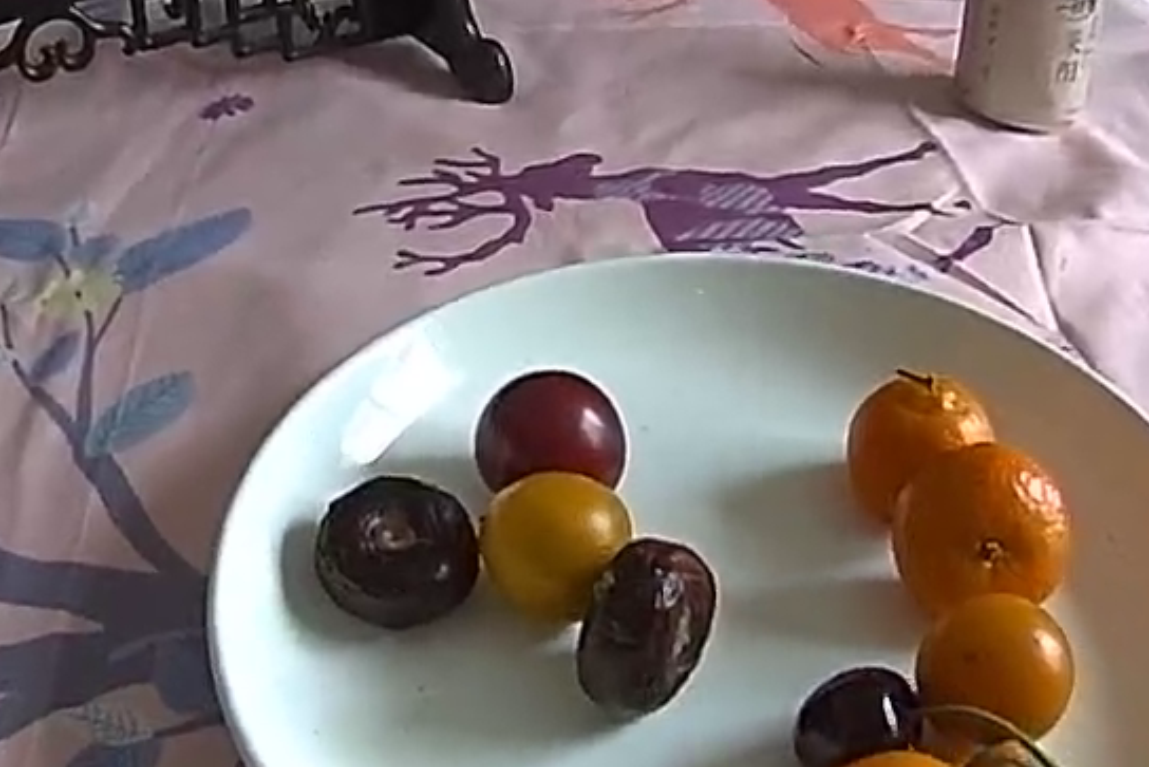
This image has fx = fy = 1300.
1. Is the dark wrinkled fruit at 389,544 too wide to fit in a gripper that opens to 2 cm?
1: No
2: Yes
2
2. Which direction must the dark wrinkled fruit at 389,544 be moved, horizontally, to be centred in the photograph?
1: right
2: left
1
